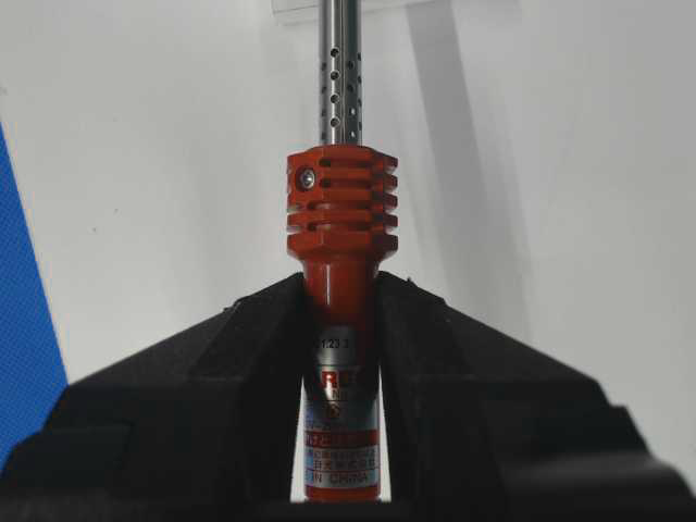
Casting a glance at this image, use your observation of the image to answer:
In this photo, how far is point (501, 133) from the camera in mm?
204

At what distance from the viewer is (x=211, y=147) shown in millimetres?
204

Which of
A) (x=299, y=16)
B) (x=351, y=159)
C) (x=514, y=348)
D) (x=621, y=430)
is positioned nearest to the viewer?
(x=621, y=430)

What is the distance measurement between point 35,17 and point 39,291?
7.9cm

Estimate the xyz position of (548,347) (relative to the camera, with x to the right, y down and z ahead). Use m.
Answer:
(0.062, 0.023, 0.214)

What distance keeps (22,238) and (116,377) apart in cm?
14.3

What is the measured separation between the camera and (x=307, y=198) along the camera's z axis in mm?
148

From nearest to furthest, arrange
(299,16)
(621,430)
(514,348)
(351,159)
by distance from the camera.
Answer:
1. (621,430)
2. (514,348)
3. (351,159)
4. (299,16)

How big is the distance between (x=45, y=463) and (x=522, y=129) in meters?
0.17

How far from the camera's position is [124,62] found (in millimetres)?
200

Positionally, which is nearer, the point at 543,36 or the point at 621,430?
the point at 621,430

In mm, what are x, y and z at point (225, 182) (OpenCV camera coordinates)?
(-34, -26, 205)

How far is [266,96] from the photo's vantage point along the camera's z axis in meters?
0.20

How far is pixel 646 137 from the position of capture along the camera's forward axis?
206mm

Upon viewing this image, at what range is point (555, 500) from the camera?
0.214ft

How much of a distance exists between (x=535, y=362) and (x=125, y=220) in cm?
14.9

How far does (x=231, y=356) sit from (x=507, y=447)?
4.0 centimetres

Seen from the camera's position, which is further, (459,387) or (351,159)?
(351,159)

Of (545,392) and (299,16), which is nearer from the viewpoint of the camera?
(545,392)

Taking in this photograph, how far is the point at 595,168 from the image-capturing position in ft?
0.68

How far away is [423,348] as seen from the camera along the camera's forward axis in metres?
0.10

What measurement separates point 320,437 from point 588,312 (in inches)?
4.19

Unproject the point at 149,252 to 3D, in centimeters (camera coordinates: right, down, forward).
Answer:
(-5.7, -0.5, 20.8)
